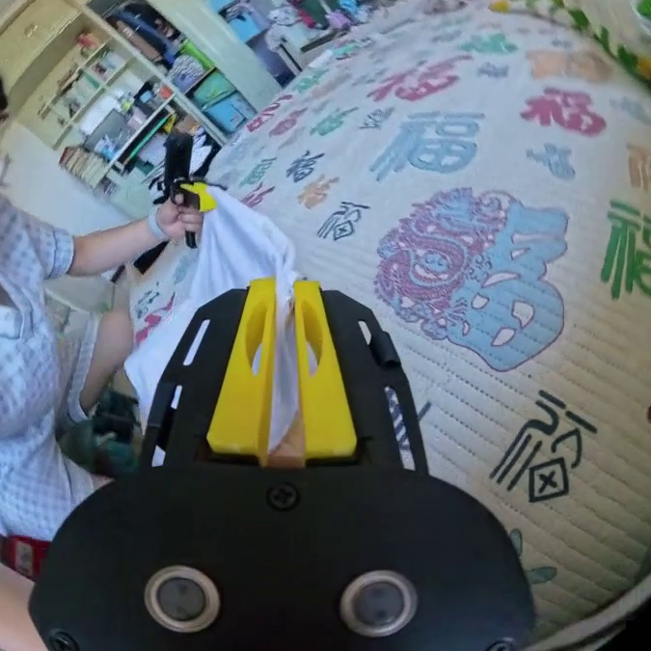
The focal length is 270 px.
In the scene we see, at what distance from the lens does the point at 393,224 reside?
27.5 centimetres

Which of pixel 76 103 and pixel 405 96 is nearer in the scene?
pixel 405 96

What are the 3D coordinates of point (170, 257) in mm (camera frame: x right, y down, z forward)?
(-395, -169, 601)

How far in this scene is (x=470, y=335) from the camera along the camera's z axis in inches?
7.89

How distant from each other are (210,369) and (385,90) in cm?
60.7

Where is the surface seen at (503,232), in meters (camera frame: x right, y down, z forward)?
(0.165, -0.077, 0.211)

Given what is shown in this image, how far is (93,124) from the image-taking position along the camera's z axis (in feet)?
4.903

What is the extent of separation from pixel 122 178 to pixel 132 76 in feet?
3.812

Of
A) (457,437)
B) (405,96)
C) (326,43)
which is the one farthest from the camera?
(326,43)

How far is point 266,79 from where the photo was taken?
1878mm

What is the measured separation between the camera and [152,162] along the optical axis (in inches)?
75.83

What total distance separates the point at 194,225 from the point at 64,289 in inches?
99.33

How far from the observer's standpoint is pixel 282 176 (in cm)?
45.0

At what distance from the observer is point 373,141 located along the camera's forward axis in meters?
0.356

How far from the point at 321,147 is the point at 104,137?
2.744 metres

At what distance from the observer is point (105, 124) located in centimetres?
152.2

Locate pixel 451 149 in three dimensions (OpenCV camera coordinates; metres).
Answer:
(0.165, -0.208, 0.273)

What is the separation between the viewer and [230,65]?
160.8 cm

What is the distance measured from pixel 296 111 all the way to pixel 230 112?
6.820 feet

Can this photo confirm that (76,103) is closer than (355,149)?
No

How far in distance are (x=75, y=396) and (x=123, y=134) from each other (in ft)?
8.464

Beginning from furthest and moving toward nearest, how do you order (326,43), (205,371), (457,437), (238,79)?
(238,79)
(326,43)
(457,437)
(205,371)

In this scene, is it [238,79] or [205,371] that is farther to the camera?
[238,79]
